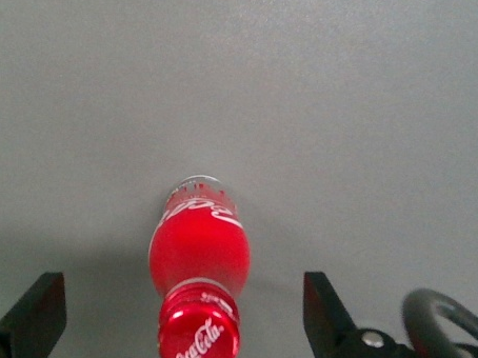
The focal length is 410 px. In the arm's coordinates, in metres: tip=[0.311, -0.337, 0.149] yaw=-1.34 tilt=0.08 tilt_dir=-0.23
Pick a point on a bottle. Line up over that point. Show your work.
Bottle: at (198, 303)
Where the gripper would land: (179, 279)
Gap right in the image ≈ 0.007 m
Gap up in the image ≈ 0.002 m
Image right, in the arm's axes = (cos(yaw), sin(yaw)) = (cos(-1.34), sin(-1.34)) = (0.229, -0.973)
Image up, in the arm's axes = (-sin(yaw), cos(yaw)) = (0.973, 0.229)
Move = gap right × image right + gap up × image up = 0.007 × (0.229, -0.973) + 0.002 × (0.973, 0.229) = (0.004, -0.006) m
Goal = tip + move = (0.311, -0.337) + (0.004, -0.006) = (0.315, -0.343) m
Length of the move = √(0.004² + (-0.006)²) = 0.007 m
Already lined up (within 0.02 m)? 0.007 < 0.02, so yes
